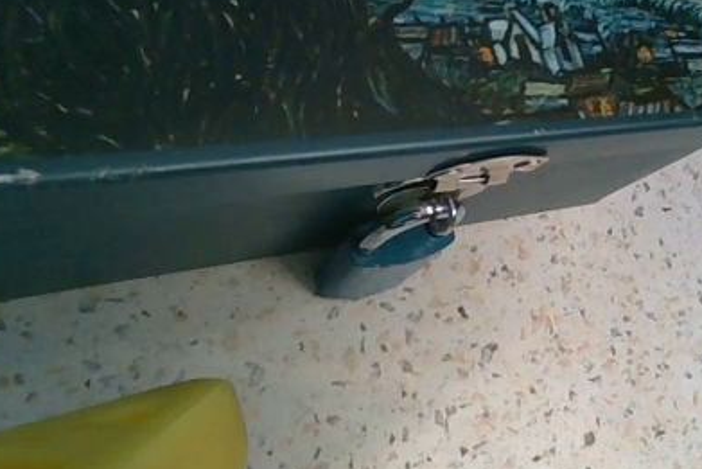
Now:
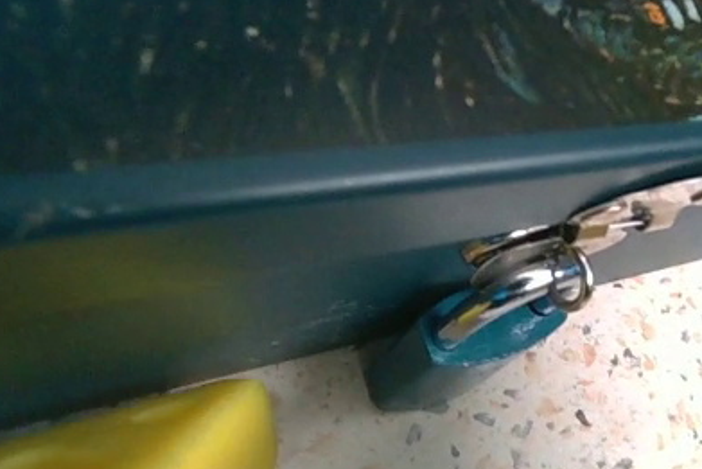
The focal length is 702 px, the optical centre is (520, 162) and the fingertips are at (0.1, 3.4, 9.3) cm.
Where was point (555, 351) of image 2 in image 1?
[447, 263]
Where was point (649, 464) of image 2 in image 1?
[510, 348]
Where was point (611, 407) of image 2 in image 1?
[486, 305]
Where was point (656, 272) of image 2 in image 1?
[537, 210]
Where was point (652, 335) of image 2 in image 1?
[527, 256]
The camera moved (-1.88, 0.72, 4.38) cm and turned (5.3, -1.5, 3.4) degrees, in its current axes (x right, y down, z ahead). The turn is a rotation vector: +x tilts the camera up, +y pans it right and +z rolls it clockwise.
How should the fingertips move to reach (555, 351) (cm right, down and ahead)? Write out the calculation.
In image 1: (447, 263)
Lens distortion: small
With the camera's turn undone = (447, 263) rotated by (-5.3, 1.5, -3.4) degrees = (473, 334)
Shift in x = 473 - 555 = -82 px
Pixels from centre = 473 - 520 = -47 px
Depth = (focal length * move right - pixels from centre * move ahead) / shift = (702 * (-1.88) - (-47) * 4.38) / (-82) = (-1319.76 - (-205.86)) / (-82) = -1113.9 / (-82) = 13.6 cm
Right of the camera = (x - centre x) * depth / focal length = (555 - 520) * 13.6 / 702 = 0.7 cm
Down from the camera = (y - centre y) * depth / focal length = (351 - 162) * 13.6 / 702 = 3.7 cm
Offset = (right, down, depth) - fingertips = (0.7, 3.7, 13.6) - (0.1, 3.4, 9.3) = (0.6, 0.3, 4.3) cm
Is that point where the fingertips would close? no
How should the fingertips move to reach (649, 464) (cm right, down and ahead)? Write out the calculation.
In image 1: (510, 348)
Lens distortion: small
With the camera's turn undone = (510, 348) rotated by (-5.3, 1.5, -3.4) degrees = (542, 419)
Shift in x = 542 - 649 = -107 px
Pixels from centre = 542 - 520 = 22 px
Depth = (focal length * move right - pixels from centre * move ahead) / shift = (702 * (-1.88) - 22 * 4.38) / (-107) = (-1319.76 - 96.36) / (-107) = -1416.12 / (-107) = 13.2 cm
Right of the camera = (x - centre x) * depth / focal length = (649 - 520) * 13.2 / 702 = 2.4 cm
Down from the camera = (y - centre y) * depth / focal length = (464 - 162) * 13.2 / 702 = 5.7 cm
Offset = (right, down, depth) - fingertips = (2.4, 5.7, 13.2) - (0.1, 3.4, 9.3) = (2.3, 2.3, 3.9) cm
Is that point where the fingertips would close? no
